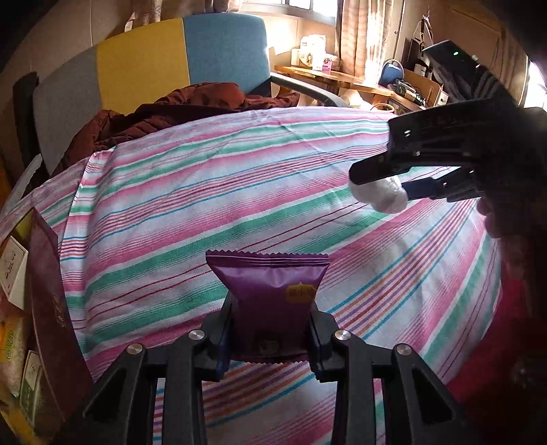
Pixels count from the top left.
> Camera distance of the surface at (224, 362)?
around 7.2 cm
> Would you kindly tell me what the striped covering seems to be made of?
It seems to be made of woven fabric.
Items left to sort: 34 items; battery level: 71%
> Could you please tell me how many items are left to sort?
There are 34 items left to sort.
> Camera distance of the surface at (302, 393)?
around 10.3 cm
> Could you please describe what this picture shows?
A dark gripper is at a shiny purple packet on a striped cloth, while another dark gripper on the right holds a small white rounded object, with cushions and a window in the background.
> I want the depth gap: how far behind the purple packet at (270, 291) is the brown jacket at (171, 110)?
around 29.6 cm
